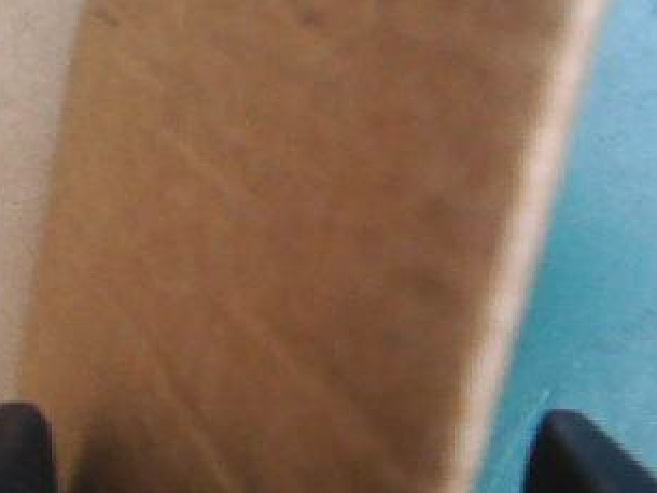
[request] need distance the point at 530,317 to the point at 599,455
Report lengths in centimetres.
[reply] 6.5 centimetres
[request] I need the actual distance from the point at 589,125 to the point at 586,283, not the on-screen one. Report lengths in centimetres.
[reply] 2.5 centimetres
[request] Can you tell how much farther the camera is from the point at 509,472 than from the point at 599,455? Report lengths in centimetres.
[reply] 6.9 centimetres
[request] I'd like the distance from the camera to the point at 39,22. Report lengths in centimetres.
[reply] 15.6 centimetres
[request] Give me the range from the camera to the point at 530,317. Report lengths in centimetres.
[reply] 17.3 centimetres
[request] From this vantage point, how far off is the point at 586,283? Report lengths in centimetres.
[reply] 17.1 centimetres
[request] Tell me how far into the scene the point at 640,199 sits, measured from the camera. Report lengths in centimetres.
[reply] 16.8 centimetres
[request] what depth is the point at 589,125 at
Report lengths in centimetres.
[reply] 16.6 centimetres
